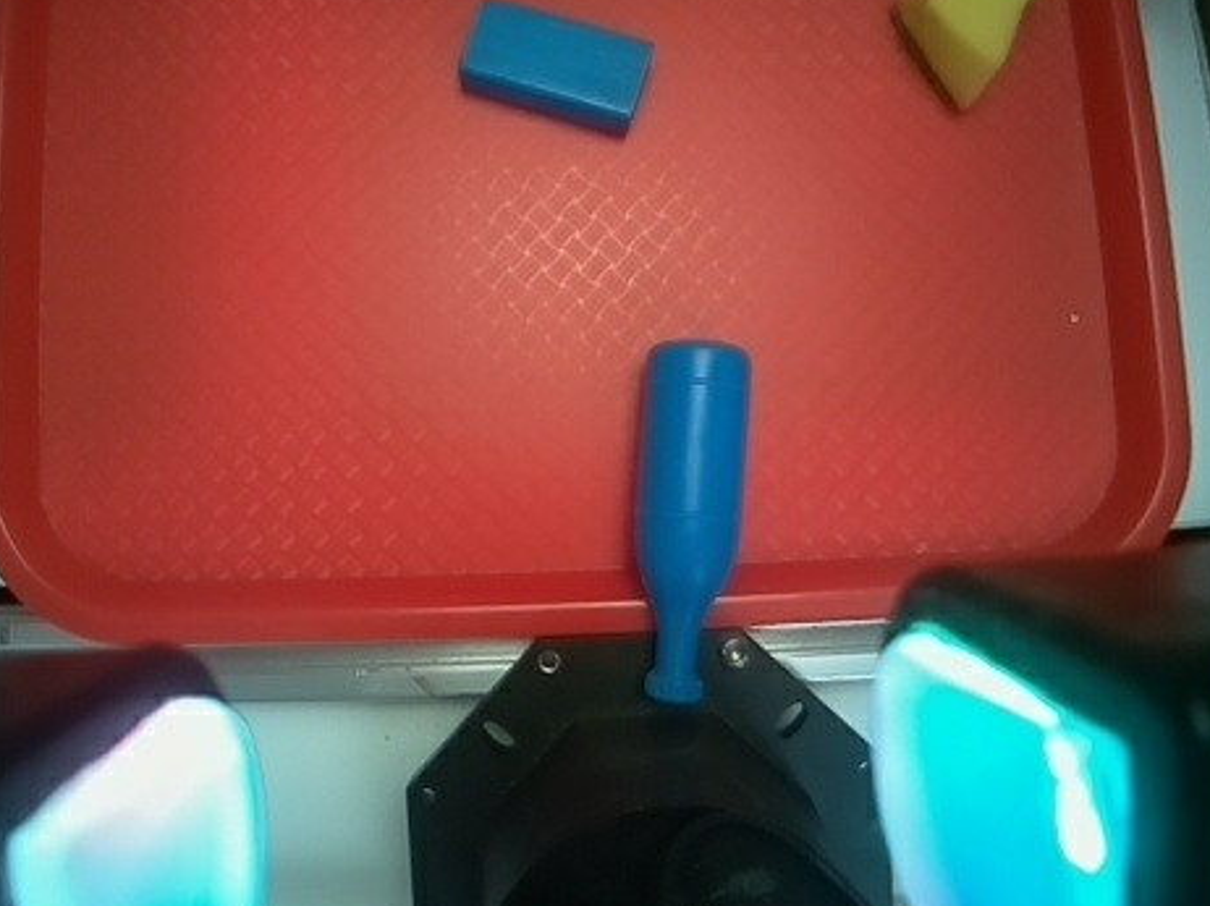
<question>Answer right or left: where is the red tray seen at column 302, row 509 relative to the blue bottle in the photo?</question>
<answer>Left</answer>
<question>Given the location of the red tray seen at column 302, row 509, what camera-frame translation (left/right, up/down, forward/back) would bring the blue block seen at column 559, row 64 to it?</question>
<answer>3.4 inches to the left, then 5.9 inches down, then 0.1 inches back</answer>
<question>In the robot's view, is the blue block seen at column 559, row 64 wider than 0.6 inches? (yes/no)</question>
<answer>Yes</answer>
<question>Is the width of the blue bottle over 0.82 inches? (yes/no)</question>
<answer>Yes</answer>
<question>Vertically in the image, from the blue bottle to the blue block seen at column 559, row 64: up or down?</question>
<answer>Up</answer>
